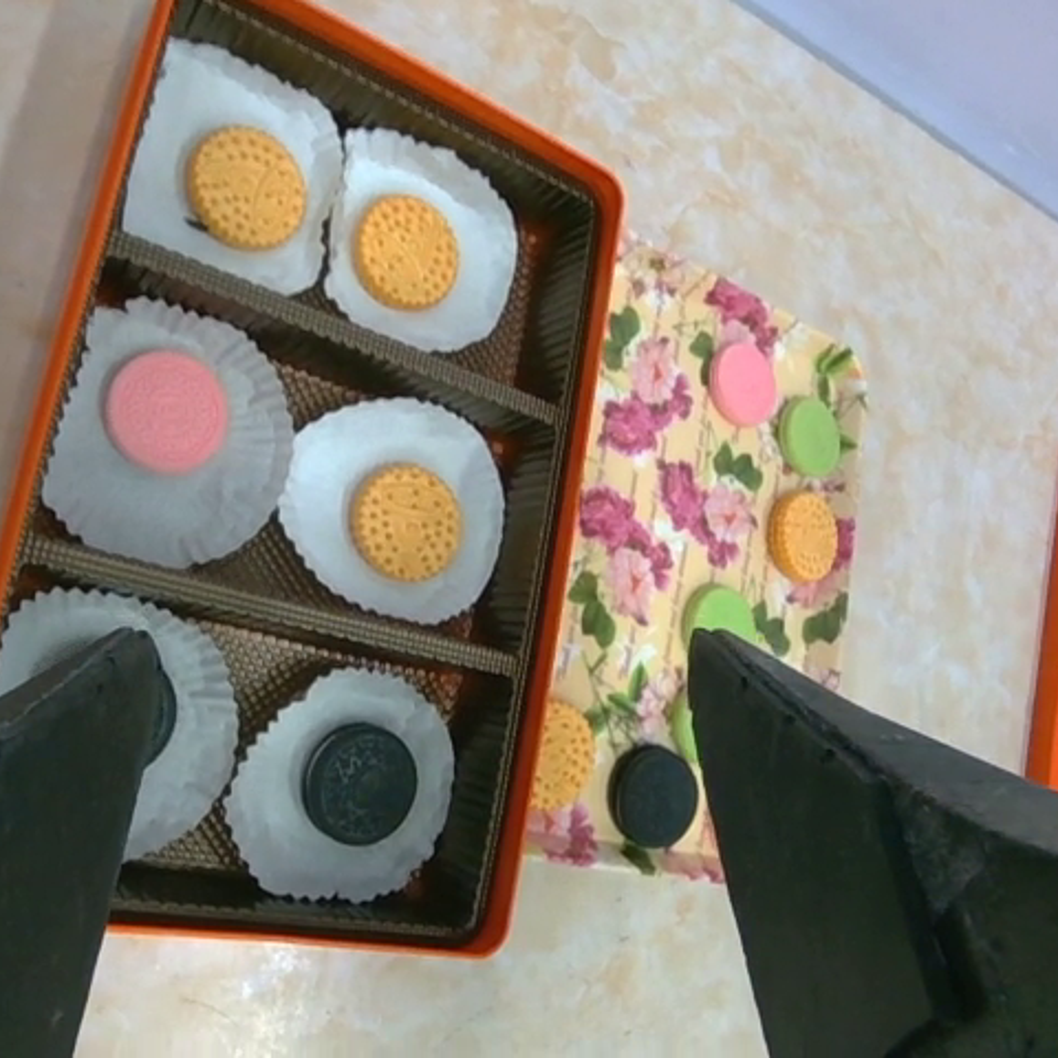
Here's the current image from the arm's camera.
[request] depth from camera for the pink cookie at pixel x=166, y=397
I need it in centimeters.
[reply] around 35 cm
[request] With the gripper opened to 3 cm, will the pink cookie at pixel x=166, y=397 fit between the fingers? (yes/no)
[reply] no
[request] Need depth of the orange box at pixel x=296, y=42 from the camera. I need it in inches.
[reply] around 14 in
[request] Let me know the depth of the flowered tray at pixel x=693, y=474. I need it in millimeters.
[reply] around 483 mm
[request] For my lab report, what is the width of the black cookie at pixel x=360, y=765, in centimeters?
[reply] around 5 cm
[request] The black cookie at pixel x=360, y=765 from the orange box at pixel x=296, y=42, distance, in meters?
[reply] around 0.27 m
